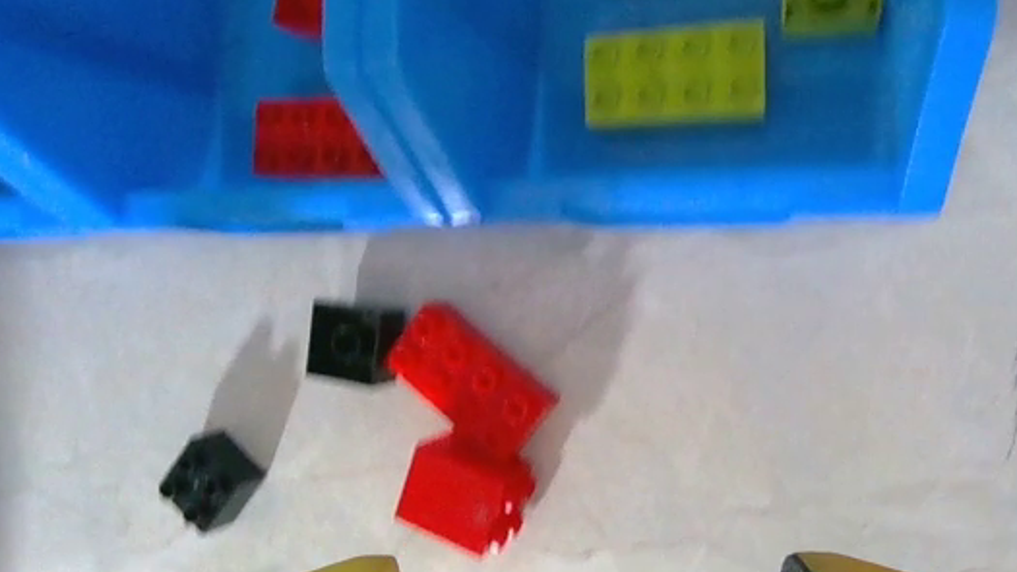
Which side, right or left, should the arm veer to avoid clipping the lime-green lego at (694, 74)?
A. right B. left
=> B. left
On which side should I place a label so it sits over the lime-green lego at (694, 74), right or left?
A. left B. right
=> B. right
